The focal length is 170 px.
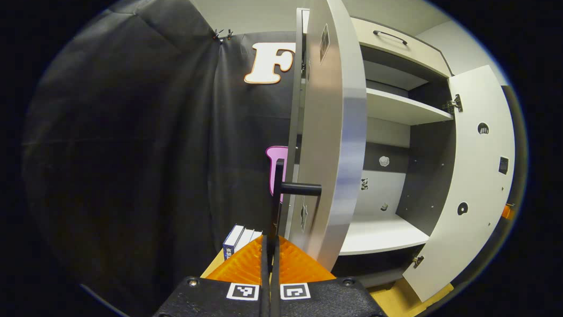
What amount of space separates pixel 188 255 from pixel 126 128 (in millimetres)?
671

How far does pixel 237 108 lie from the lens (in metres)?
0.731

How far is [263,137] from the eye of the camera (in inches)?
28.73

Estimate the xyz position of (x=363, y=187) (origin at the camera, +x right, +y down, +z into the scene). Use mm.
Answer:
(327, 129, 613)

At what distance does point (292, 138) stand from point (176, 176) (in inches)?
19.15

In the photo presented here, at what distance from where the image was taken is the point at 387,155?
0.588 meters

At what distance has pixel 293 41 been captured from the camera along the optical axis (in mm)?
675

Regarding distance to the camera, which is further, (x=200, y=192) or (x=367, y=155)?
(x=200, y=192)

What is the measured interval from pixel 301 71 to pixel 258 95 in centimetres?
45.5

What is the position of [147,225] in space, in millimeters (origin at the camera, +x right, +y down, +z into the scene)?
(-407, 233, 365)

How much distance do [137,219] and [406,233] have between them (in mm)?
841

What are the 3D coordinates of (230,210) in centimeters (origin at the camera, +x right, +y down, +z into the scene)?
(-24.8, 29.0, 77.1)

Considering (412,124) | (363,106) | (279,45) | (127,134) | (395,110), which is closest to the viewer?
(363,106)

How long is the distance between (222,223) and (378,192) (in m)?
0.752

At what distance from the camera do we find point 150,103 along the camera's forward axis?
13.92 inches

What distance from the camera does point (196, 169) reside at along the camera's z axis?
668 mm

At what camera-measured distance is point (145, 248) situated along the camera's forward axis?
337 mm

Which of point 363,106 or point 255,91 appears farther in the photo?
point 255,91

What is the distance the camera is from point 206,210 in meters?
0.743

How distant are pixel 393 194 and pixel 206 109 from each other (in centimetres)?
92.1

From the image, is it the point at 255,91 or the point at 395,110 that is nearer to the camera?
the point at 395,110

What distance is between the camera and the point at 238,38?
0.711 meters

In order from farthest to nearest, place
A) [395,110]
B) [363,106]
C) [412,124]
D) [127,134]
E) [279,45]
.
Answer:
1. [279,45]
2. [412,124]
3. [395,110]
4. [127,134]
5. [363,106]
